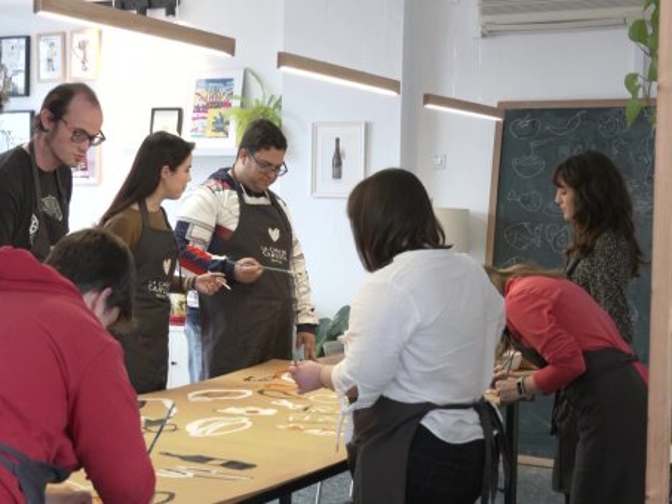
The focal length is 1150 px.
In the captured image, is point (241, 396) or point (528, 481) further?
point (528, 481)

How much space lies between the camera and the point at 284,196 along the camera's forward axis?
8.12 meters

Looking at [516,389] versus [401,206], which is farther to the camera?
[516,389]

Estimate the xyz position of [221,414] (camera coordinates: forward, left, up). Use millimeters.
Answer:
(3586, 357, -508)

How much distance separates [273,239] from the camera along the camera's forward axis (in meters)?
4.92

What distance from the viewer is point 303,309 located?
4.97 metres

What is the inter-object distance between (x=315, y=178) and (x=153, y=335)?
4.02 metres

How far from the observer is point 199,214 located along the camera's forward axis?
4745 mm

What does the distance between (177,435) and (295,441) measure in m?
0.34

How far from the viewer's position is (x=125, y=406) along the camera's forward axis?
2.12 m

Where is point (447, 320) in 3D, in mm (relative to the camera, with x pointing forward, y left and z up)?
(2812, -271, -168)

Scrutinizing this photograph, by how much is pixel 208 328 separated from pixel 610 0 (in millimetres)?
3861

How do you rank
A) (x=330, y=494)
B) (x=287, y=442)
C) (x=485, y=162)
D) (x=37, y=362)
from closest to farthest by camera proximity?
(x=37, y=362)
(x=287, y=442)
(x=330, y=494)
(x=485, y=162)

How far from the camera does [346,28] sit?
7.88 meters

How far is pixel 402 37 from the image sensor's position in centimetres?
777

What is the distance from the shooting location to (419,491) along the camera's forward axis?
2898mm

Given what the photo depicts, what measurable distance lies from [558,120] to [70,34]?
13.4 feet

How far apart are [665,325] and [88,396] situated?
1032mm

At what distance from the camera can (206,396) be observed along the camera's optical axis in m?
3.90

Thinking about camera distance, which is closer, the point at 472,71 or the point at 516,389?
the point at 516,389

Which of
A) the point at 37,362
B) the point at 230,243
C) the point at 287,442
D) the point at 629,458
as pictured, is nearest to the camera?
the point at 37,362

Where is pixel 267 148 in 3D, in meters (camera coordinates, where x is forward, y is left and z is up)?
(4.78, 0.28, 0.43)

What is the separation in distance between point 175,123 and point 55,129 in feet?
17.0
